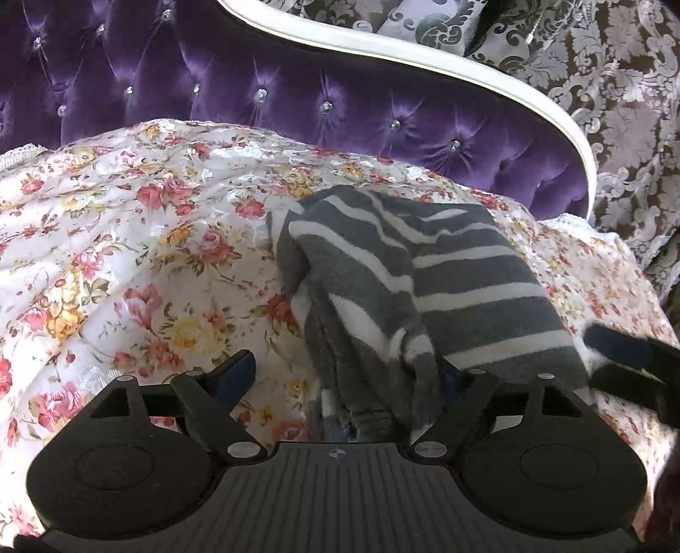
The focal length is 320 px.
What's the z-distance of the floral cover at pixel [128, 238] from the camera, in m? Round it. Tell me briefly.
0.16 metres or so.
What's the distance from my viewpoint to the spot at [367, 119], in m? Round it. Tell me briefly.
0.37 metres or so.
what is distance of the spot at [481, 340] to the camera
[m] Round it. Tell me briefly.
Looks like 0.14 metres.
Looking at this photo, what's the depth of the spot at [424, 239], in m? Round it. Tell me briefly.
Estimated at 0.21 metres.
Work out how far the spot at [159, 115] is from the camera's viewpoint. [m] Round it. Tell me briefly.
It's about 0.32 metres away.
